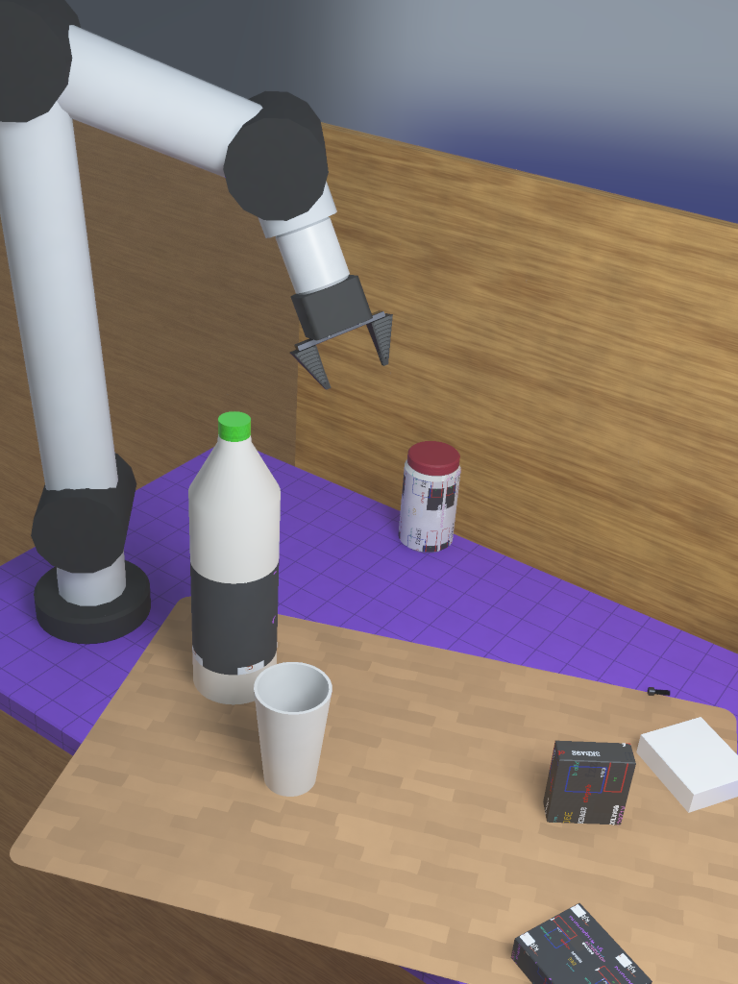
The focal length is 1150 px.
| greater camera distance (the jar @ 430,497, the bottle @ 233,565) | The jar |
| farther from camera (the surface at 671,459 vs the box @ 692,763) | The surface at 671,459 |
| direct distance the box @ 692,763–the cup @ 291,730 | 15.7 inches |
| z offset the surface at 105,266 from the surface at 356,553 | 116.4 inches |
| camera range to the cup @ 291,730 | 40.6 inches |
